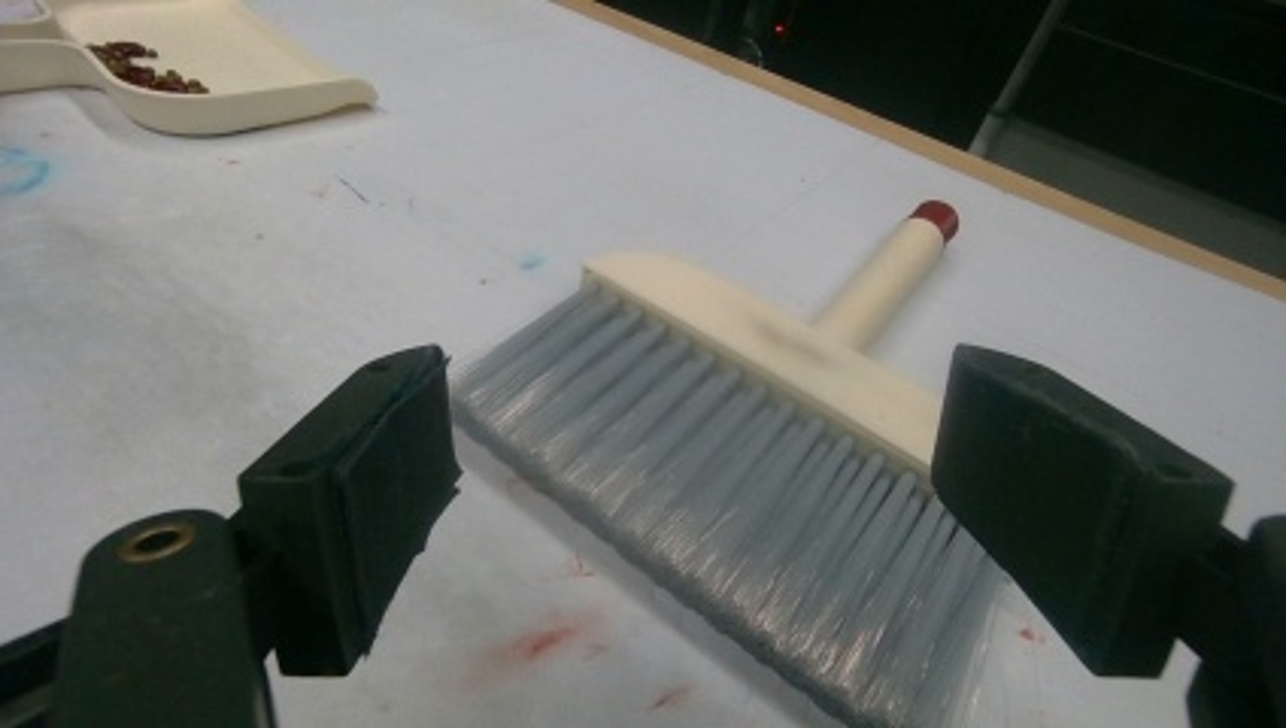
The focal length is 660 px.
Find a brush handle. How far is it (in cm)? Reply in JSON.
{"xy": [853, 316], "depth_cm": 24.7}
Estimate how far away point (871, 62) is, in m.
1.643
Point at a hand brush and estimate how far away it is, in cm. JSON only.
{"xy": [693, 414], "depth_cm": 18.9}
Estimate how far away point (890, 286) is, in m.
0.268
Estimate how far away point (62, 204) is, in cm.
23.7
